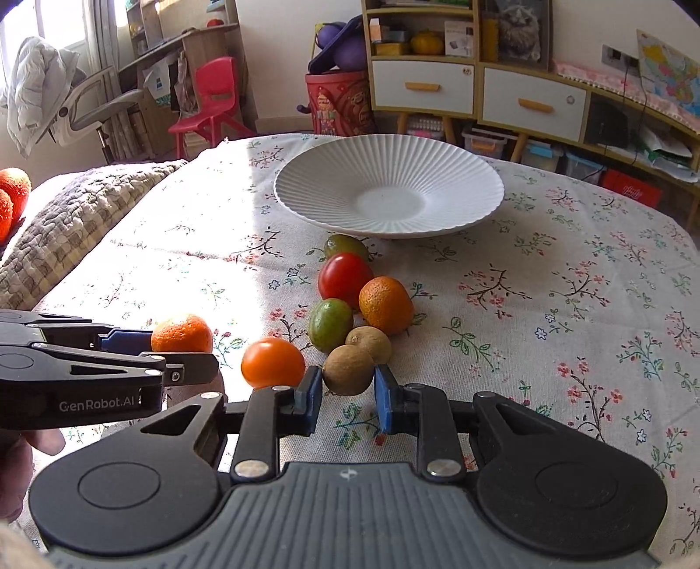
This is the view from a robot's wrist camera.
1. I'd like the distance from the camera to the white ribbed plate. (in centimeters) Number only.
33.0
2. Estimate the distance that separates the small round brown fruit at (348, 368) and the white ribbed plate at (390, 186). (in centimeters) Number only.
24.6
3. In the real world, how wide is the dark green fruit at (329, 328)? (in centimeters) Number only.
2.7
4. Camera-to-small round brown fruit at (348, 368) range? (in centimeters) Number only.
13.8
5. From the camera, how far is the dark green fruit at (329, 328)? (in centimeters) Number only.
19.1
